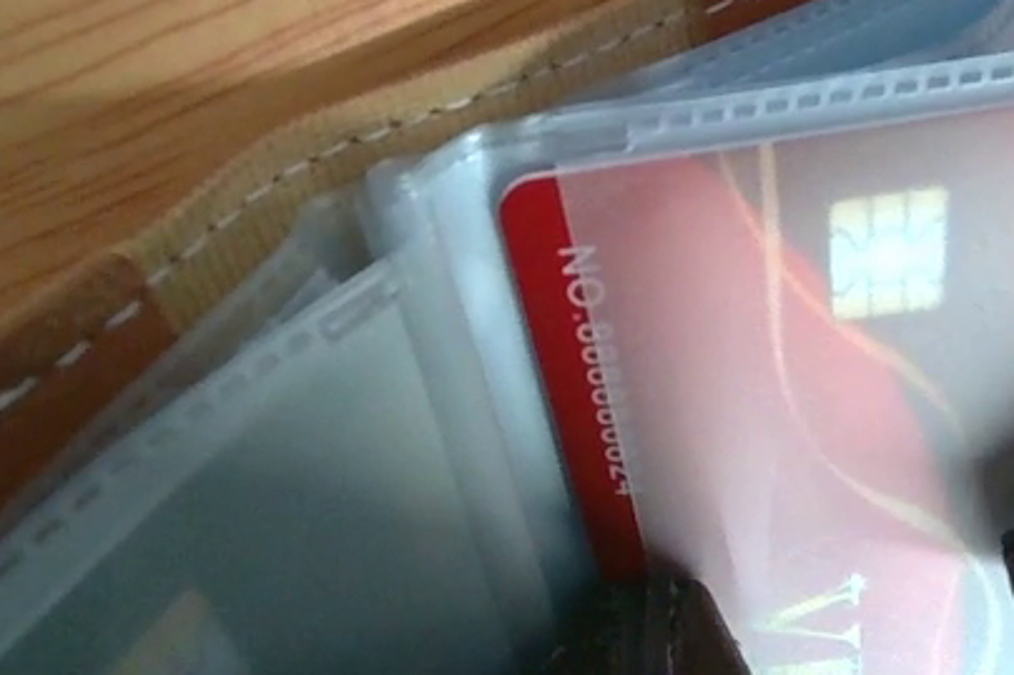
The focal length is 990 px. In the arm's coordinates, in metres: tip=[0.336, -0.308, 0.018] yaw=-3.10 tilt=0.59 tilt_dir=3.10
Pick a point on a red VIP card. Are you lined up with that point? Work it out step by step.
Red VIP card: pixel (834, 355)
Going straight down, the gripper lands at: (605, 590)
Gap right in the image: about 0.011 m
Gap up in the image: about 0.035 m
Image right, in the arm's axes = (cos(yaw), sin(yaw)) = (cos(-3.10), sin(-3.10)) = (-0.999, -0.042)
Image up, in the arm's axes = (-sin(yaw), cos(yaw)) = (0.042, -0.999)
Move = gap right * image right + gap up * image up = 0.011 * (-0.999, -0.042) + 0.035 * (0.042, -0.999) = (-0.010, -0.035) m
Target = tip + move = (0.336, -0.308) + (-0.010, -0.035) = (0.326, -0.343) m
Distance to move = sqrt((-0.010)^2 + (-0.035)^2) = 0.036 m
Lined up (within 0.02 m)? 0.036 >= 0.02, so no
